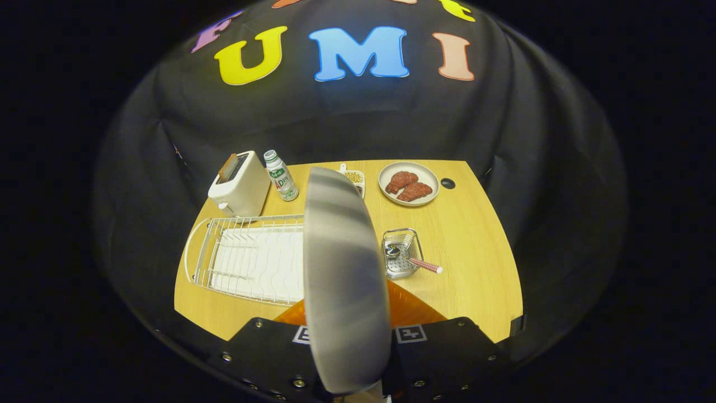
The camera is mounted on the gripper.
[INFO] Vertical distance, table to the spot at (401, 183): 0.8 in
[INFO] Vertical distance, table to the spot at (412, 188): 0.8 in
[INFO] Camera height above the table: 16.5 in
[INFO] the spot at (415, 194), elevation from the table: 0.7 in
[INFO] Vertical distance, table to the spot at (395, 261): 0.7 in
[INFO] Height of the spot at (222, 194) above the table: 6.3 in
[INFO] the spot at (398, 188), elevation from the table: 0.7 in
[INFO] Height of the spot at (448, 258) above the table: 0.0 in
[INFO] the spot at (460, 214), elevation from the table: 0.0 in
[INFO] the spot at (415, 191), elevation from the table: 0.8 in
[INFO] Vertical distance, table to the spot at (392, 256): 0.8 in
